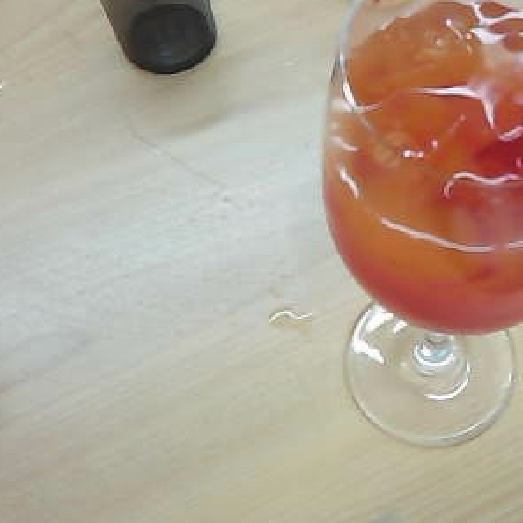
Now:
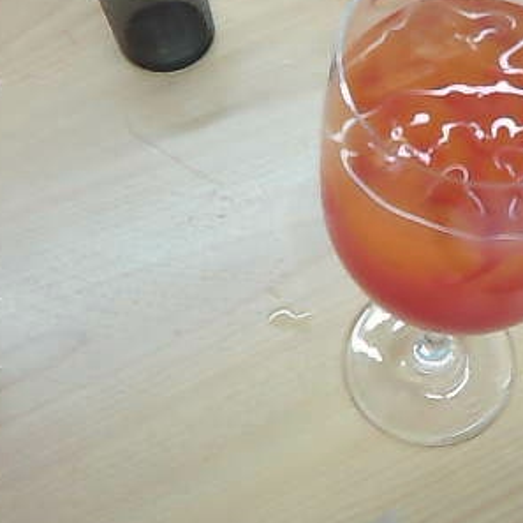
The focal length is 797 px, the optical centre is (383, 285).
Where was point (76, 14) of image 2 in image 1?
[78, 17]
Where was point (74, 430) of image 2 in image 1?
[76, 430]
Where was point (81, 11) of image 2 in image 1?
[84, 13]
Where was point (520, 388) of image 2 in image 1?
[521, 389]
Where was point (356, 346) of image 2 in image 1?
[357, 346]
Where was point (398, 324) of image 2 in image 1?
[400, 325]
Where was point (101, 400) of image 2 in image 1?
[102, 401]
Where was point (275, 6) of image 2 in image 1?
[277, 8]
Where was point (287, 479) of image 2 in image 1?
[289, 480]
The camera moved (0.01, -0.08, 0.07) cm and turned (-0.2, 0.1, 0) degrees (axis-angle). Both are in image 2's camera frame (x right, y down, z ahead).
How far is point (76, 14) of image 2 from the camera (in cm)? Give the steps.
Match in image 1: (78, 17)
Lens distortion: small
With the camera's turn undone = (78, 17) rotated by (0.2, -0.1, 0) degrees = (76, 14)
Shift in x = 76 − 76 = 0 px, too small to triangulate
Depth ≈ 42.0 cm
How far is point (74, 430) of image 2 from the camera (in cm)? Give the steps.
Match in image 1: (76, 430)
Lens distortion: small
With the camera's turn undone = (76, 430) rotated by (0.2, -0.1, 0) degrees = (75, 427)
Shift in y = 427 − 430 = -3 px, too small to triangulate
Depth ≈ 33.1 cm
